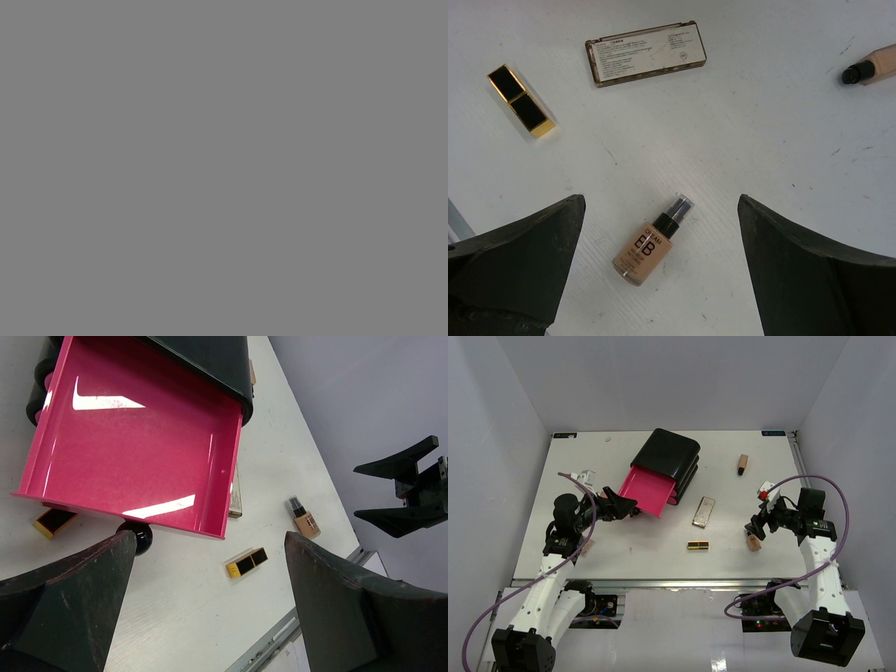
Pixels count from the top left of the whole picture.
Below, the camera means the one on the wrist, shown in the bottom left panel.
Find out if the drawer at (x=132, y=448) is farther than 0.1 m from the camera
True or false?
True.

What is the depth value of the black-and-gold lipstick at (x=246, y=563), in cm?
42.8

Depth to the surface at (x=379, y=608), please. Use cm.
6.2

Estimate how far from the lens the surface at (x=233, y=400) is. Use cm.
28.3

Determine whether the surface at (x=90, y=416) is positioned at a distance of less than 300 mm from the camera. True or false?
True.

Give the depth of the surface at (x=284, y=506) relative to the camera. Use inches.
22.8

